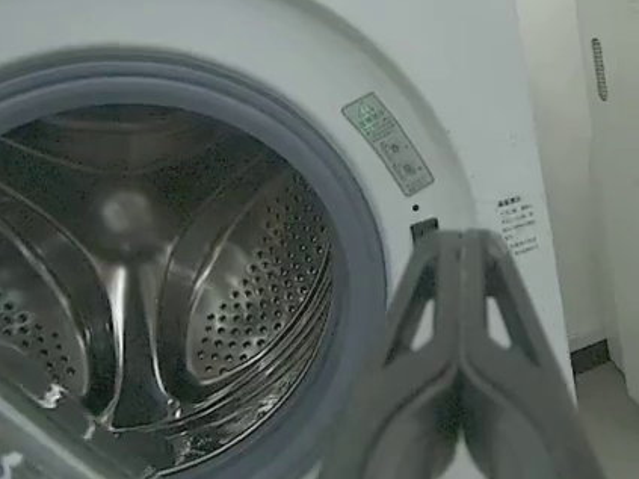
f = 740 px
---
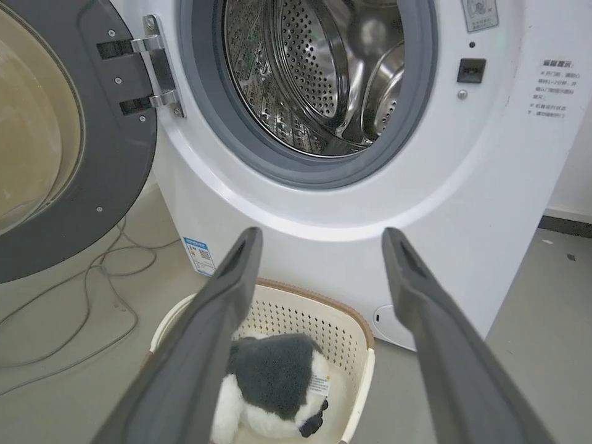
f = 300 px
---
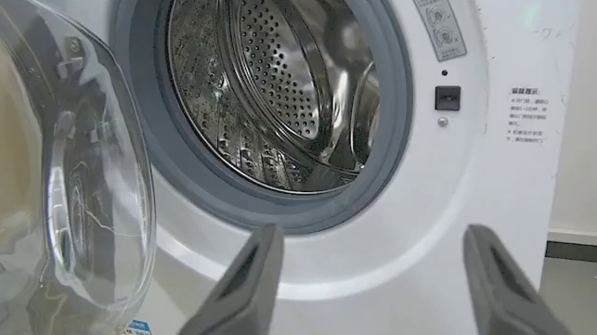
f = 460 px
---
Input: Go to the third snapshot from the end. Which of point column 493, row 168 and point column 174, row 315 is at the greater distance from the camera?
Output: Point column 174, row 315.
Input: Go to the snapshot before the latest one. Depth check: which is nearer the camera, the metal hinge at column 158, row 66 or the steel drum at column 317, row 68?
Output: The metal hinge.
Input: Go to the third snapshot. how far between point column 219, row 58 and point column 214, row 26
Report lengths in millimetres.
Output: Approx. 55 mm.
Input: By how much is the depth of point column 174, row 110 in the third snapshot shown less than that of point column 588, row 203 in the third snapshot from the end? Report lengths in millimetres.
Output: 507 mm.
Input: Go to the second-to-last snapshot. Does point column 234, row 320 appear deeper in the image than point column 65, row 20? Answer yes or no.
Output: No.
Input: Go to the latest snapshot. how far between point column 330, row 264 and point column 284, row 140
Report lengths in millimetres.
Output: Approx. 429 mm.
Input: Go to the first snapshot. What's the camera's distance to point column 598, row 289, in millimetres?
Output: Approx. 1156 mm.
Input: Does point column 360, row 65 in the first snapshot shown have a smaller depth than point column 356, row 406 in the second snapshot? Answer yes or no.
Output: No.
